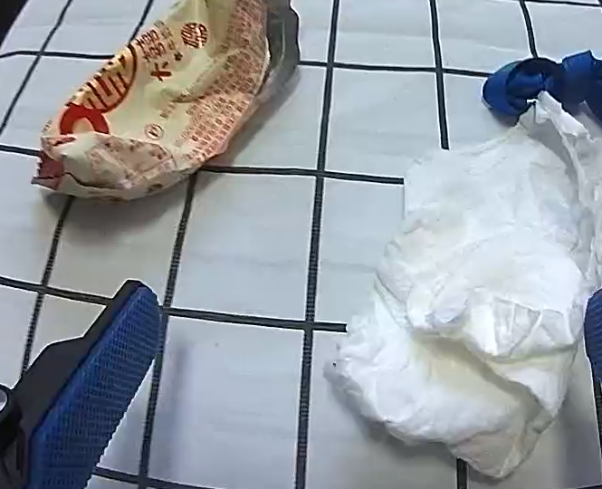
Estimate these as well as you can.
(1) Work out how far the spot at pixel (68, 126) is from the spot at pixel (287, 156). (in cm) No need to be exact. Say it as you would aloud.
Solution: Seven centimetres
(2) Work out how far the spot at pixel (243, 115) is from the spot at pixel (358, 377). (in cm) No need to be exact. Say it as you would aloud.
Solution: Nine centimetres
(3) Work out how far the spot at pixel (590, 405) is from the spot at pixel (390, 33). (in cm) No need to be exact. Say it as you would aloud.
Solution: Fifteen centimetres
